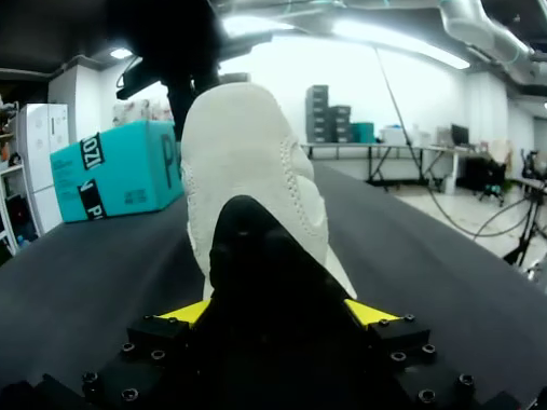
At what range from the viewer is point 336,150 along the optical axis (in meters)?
3.181

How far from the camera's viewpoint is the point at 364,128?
8.760 ft

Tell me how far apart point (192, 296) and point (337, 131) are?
2840 mm

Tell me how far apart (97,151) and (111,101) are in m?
3.619

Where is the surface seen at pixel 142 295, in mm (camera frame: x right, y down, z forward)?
(-101, 68, 145)

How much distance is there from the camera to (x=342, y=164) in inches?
130.75

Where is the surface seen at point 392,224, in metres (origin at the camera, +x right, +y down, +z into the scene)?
(0.138, 0.022, 0.239)

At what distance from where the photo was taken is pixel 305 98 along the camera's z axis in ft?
9.340

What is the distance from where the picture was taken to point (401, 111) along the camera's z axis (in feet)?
9.649

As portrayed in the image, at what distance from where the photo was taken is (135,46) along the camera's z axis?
4.31 inches

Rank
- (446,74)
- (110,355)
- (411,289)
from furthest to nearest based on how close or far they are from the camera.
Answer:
(446,74)
(411,289)
(110,355)

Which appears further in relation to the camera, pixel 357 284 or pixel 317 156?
pixel 317 156

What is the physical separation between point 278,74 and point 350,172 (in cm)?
179.3

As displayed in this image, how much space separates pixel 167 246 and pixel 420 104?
4066 millimetres

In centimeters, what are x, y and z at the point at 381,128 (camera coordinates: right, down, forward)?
(150.3, -108.8, 282.7)

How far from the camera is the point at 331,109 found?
259.2cm

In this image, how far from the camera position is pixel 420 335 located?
0.056 meters

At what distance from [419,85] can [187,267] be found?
13.661 ft

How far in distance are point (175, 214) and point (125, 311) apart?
0.230 m

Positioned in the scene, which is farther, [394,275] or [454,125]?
[454,125]

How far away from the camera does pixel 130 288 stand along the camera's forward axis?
6.00 inches

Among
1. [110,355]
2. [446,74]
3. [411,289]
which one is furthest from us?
[446,74]

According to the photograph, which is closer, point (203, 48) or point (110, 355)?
point (110, 355)
